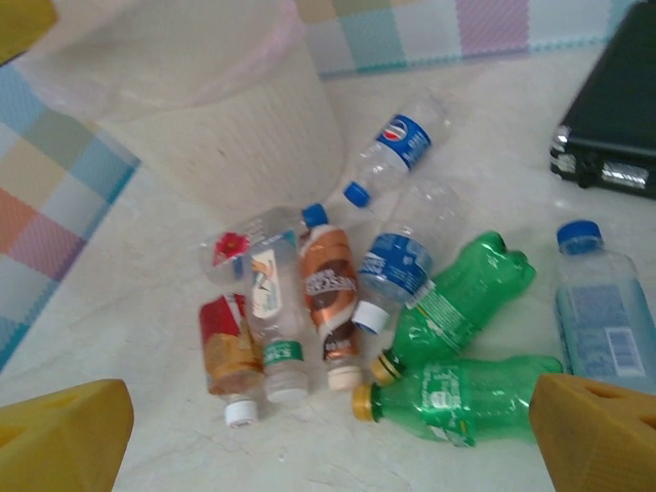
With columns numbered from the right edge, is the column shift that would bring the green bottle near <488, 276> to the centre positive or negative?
positive

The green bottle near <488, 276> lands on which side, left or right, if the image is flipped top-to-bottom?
right

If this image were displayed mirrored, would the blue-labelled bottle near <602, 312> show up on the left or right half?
left

